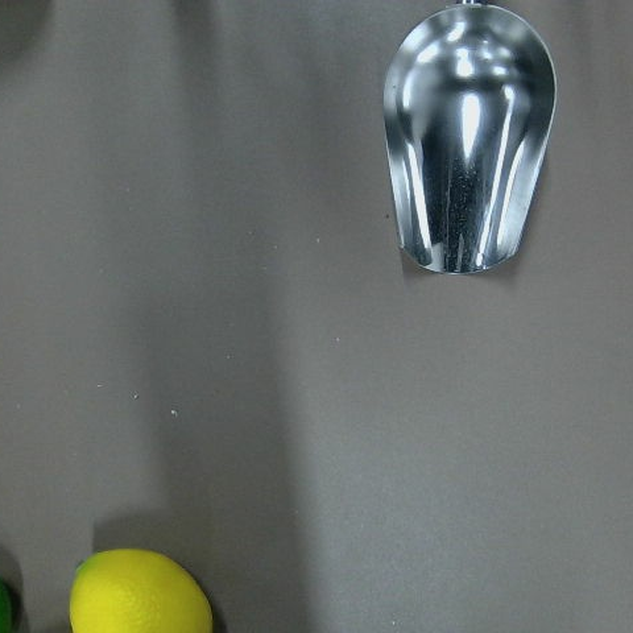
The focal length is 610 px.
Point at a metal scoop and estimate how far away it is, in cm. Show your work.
Position in the image: (471, 75)
Edge pixels: (387, 137), (546, 137)
Size in pixels = 546 − 387 = 159 px
Real size ≈ 9.2 cm
Depth = focal length × real size / size in pixels = 610 × 9.2 / 159 = 35.3 cm
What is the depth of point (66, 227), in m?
0.389
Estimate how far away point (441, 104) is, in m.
0.354
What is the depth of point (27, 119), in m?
0.389
